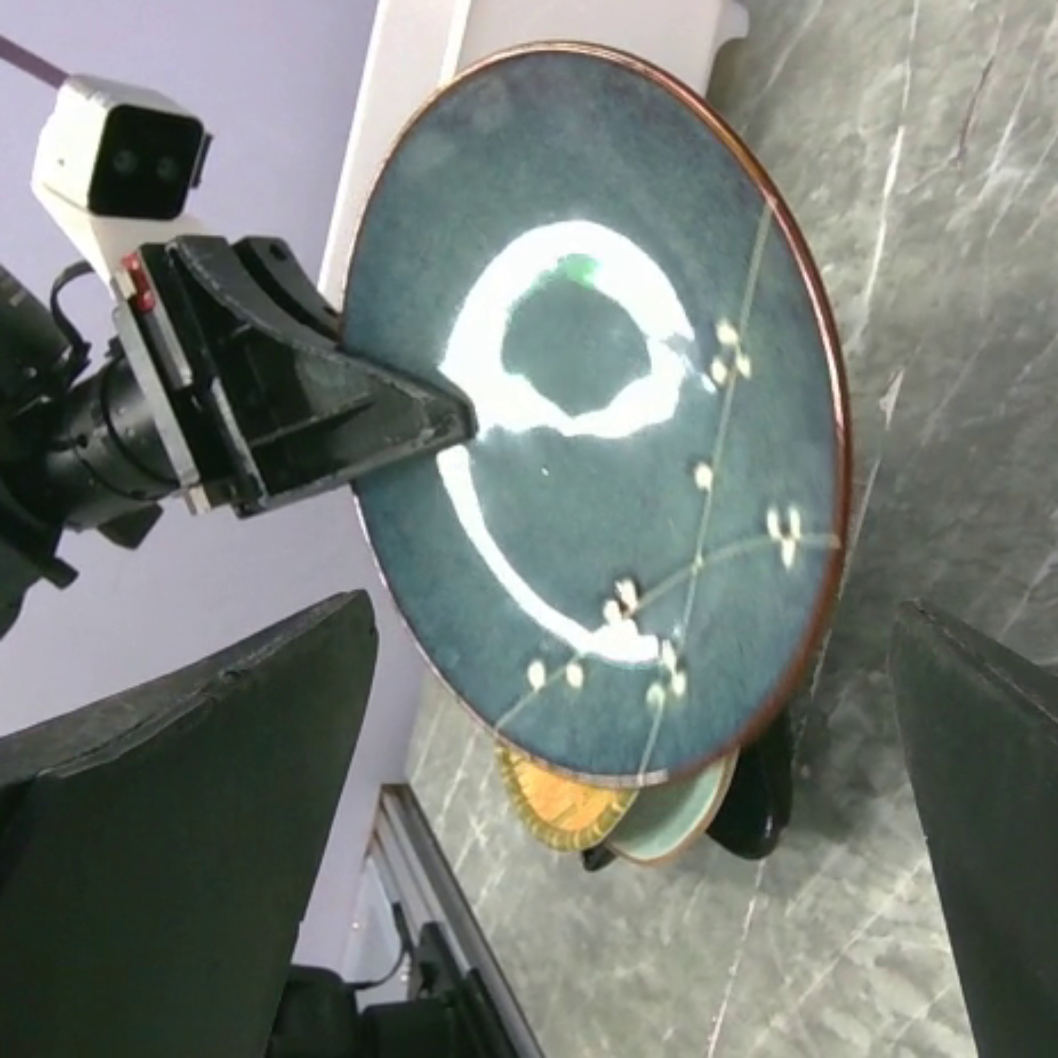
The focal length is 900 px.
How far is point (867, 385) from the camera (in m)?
0.391
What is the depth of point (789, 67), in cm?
48.4
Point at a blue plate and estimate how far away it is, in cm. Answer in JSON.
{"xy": [611, 567], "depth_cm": 27.6}
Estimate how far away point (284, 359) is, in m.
0.323
